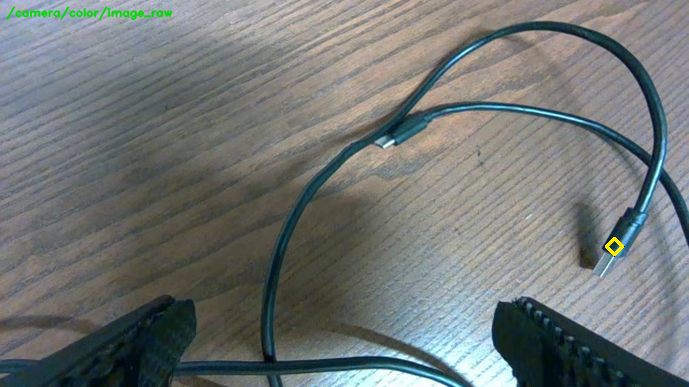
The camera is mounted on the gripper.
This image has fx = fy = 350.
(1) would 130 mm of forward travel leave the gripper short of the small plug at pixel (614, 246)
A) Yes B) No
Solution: B
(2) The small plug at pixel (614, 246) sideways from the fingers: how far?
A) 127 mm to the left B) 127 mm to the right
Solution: B
